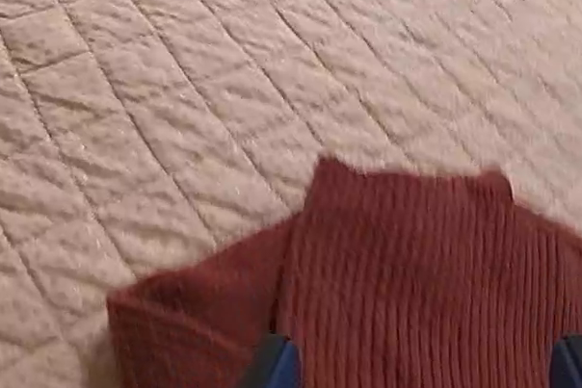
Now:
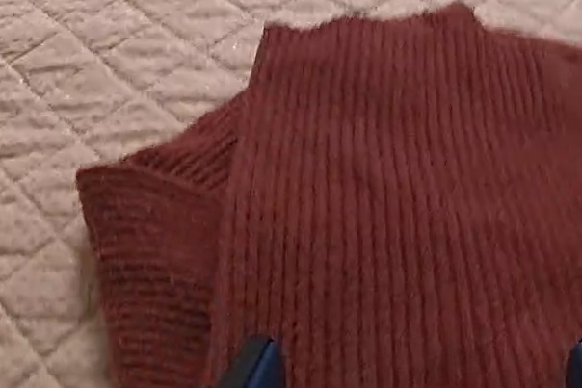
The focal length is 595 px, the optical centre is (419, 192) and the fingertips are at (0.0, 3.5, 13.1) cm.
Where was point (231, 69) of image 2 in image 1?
[265, 176]
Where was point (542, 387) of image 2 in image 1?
out of view
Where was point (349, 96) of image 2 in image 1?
[395, 272]
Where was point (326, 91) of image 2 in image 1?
[375, 261]
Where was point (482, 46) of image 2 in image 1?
[512, 232]
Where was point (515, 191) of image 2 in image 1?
out of view
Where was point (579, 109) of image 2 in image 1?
[579, 316]
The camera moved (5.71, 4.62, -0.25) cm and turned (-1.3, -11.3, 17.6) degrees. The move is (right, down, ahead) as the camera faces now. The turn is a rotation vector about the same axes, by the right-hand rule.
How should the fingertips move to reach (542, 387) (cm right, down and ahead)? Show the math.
In image 1: out of view, so can't triangulate
Depth by eye ~ 13.1 cm
Right of the camera ~ 2.9 cm
Down from the camera ~ 4.5 cm
Offset = (right, down, depth) - fingertips = (2.9, 4.5, 13.1) - (0.0, 3.5, 13.1) = (2.9, 1.0, 0.0) cm
Between the fingers? maybe
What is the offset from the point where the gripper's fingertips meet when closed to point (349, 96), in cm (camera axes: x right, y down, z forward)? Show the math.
In image 1: (395, 272)
Lens distortion: small
With the camera's turn undone = (395, 272) rotated by (1.3, 11.3, -17.6) degrees = (535, 245)
Parallax in x = 535 - 349 = 186 px
Pixels from centre = 535 - 419 = 116 px
Depth = (focal length * move right - pixels from centre * move ahead) / parallax = (595 * 5.71 - 116 * (-0.25)) / 186 = (3397.45 - (-29)) / 186 = 3426.45 / 186 = 18.4 cm
Right of the camera = (x - centre x) * depth / focal length = (349 - 419) * 18.4 / 595 = -2.2 cm
Down from the camera = (y - centre y) * depth / focal length = (96 - 192) * 18.4 / 595 = -3.0 cm
Offset = (right, down, depth) - fingertips = (-2.2, -3.0, 18.4) - (0.0, 3.5, 13.1) = (-2.2, -6.5, 5.3) cm
Between the fingers? no
